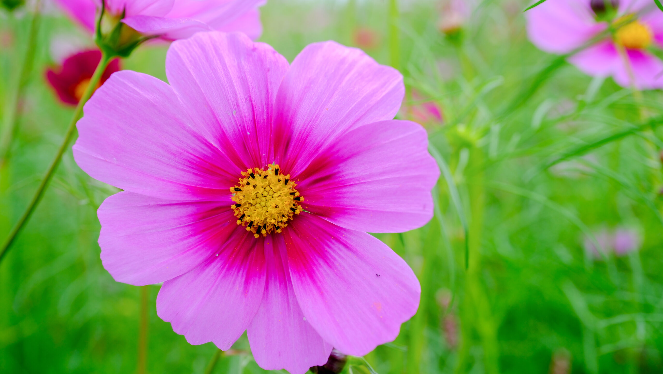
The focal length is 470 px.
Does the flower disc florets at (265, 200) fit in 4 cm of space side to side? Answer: yes
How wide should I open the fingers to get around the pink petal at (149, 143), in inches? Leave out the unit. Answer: 0.8
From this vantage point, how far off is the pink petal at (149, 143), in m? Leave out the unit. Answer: 0.096
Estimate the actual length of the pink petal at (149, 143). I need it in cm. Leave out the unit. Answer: 3.4
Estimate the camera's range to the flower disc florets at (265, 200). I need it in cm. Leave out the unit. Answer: 10.8
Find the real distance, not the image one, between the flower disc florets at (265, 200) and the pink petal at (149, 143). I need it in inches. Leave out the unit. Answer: 1.1
